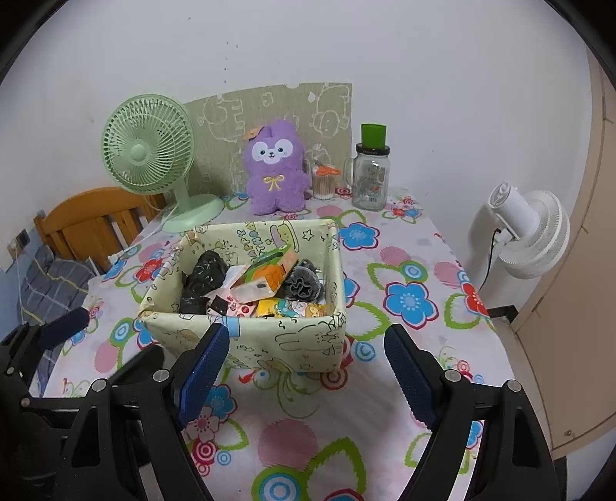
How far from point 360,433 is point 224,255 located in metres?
0.28

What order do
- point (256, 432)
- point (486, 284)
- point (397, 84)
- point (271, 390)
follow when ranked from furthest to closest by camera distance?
point (486, 284) > point (397, 84) > point (271, 390) > point (256, 432)

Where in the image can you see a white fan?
[527,235]

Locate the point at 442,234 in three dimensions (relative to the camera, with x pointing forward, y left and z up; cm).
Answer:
(69.2, -45.4, 9.8)

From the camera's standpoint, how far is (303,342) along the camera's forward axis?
0.19 metres

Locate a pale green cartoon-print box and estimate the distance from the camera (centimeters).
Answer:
(300, 339), 18.3 centimeters

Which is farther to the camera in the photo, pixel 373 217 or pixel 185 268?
pixel 373 217

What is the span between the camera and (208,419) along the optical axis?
0.639 ft

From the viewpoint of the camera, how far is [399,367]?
0.09 m

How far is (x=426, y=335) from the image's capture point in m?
0.26

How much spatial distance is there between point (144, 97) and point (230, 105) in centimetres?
24.5

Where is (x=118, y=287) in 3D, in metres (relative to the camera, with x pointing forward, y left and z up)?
(0.355, 0.368, -0.046)

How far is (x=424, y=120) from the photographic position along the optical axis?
1.557 ft

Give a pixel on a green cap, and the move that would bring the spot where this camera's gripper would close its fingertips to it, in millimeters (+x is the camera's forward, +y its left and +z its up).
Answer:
(373, 136), offset (278, -132, 288)

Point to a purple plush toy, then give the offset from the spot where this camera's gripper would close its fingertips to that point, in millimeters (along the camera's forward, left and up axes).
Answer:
[275, 171], offset (342, 66, 232)

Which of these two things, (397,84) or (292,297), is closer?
(292,297)

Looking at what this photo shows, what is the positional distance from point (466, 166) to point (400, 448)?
706mm

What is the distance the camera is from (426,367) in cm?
7.6

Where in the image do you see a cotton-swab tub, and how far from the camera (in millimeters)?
[324, 181], 527 millimeters

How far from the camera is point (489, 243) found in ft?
2.30

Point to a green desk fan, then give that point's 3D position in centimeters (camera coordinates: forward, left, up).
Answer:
[148,152], at (32.9, 28.8, 20.5)

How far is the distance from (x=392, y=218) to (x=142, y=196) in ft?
2.26

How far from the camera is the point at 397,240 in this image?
1.355 ft
